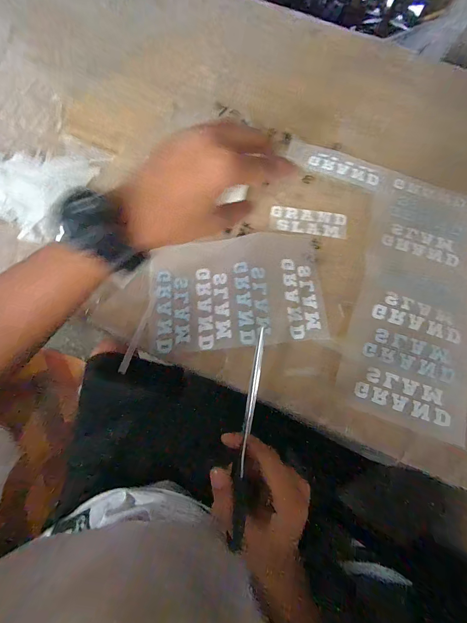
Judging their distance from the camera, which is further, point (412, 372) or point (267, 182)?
point (267, 182)

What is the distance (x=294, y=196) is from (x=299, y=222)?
35mm

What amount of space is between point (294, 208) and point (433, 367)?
22.5cm

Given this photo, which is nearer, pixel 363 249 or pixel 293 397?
pixel 293 397

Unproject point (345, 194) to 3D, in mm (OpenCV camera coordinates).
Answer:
(135, -141, 341)

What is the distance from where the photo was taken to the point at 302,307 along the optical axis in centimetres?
30.0

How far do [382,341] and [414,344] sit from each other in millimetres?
31

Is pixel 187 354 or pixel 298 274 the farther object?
pixel 298 274

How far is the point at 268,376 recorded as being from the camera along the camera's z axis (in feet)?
0.926

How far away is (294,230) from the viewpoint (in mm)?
326

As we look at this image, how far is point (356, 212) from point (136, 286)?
0.876ft

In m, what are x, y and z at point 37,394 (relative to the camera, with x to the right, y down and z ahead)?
(-0.179, 0.076, 0.258)

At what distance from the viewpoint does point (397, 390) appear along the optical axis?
0.274m

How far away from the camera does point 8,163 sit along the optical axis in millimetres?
336

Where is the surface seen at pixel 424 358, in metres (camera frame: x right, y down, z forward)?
(0.190, 0.046, 0.280)

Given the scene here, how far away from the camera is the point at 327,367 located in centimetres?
28.3

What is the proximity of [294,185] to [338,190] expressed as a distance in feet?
0.177

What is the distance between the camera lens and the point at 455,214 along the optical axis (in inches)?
13.26

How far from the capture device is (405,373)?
279 mm

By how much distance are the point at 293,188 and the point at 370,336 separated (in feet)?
0.638

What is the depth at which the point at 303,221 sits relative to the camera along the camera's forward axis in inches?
13.04
